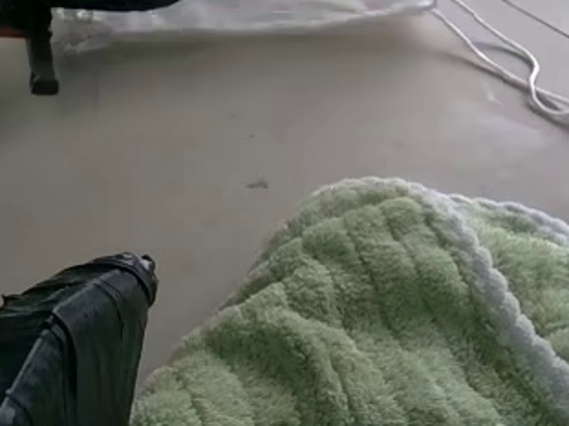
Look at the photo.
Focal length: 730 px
Estimate the camera's range to the surface at (161, 30). Measure in centimeters. Return JSON. -> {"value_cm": 37.0}
What's the camera depth reading for the surface at (375, 63) (centimeters)? Return JSON. -> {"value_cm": 35.4}
Please tell me the depth of the surface at (63, 322) as seen from the camera. Measure in centimeters. Return JSON. -> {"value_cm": 7.5}
Any idea how far the surface at (268, 145) is from the surface at (161, 30) (centimeters)? Return JSON. -> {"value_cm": 10.5}
Estimate depth: the surface at (489, 66). Measure in centimeters. Return JSON. -> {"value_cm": 35.6}
The surface at (268, 145) — depth (centimeters)? Return JSON. -> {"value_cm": 30.8}
How far back from the lens is the surface at (476, 304) (centimeters)? Return JSON. -> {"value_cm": 17.1}
Looking at this photo, what's the depth of the surface at (279, 330) (centimeters)? Return JSON. -> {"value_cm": 16.7}
